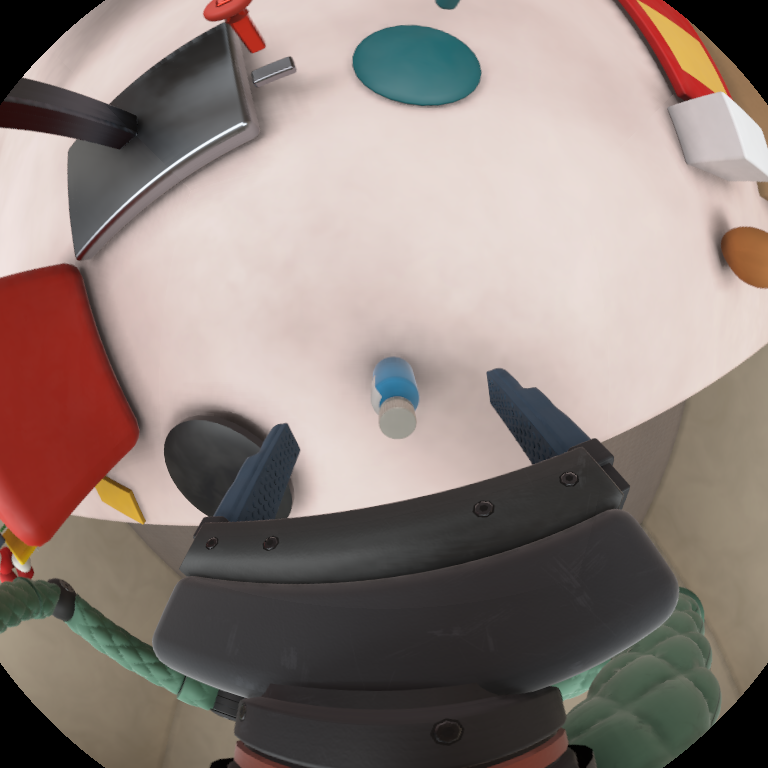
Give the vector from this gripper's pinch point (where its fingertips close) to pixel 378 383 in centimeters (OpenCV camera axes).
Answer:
(-0.6, -1.6, 5.4)

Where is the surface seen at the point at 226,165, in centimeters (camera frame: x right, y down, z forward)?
(-14.0, -19.5, 17.5)

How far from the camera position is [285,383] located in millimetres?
259

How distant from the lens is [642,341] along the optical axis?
241 millimetres

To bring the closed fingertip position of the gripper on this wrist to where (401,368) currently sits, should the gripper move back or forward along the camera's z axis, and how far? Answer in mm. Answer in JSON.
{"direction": "forward", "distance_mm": 70}

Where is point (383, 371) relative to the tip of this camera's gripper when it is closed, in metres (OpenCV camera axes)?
(-0.002, -0.026, 0.068)

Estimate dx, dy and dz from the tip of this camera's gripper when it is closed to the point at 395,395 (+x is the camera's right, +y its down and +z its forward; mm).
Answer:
(6, -8, 43)

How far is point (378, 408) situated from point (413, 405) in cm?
2.5

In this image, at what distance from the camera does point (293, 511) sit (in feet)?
1.079

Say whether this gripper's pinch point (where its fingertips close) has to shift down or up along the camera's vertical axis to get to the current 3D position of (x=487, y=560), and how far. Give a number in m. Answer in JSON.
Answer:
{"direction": "down", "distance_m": 0.016}

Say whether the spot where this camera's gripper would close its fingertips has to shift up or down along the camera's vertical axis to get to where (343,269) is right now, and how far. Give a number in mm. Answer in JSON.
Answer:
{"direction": "up", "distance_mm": 109}

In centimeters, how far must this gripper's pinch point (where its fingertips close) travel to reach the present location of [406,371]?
7.5

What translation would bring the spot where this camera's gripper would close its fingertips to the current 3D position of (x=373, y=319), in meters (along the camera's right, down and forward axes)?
(-0.011, -0.070, 0.085)

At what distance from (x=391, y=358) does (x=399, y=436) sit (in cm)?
8.2

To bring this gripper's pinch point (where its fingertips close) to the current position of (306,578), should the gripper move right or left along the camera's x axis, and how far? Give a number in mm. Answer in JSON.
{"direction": "left", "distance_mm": 18}

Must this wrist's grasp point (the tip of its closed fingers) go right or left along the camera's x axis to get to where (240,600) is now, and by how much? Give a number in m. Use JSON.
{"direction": "left", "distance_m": 0.032}

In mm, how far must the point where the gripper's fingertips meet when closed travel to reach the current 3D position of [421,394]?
117

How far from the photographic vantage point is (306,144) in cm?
17.3

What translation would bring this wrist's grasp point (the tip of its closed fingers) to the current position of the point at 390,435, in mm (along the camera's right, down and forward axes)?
(2, 17, 30)
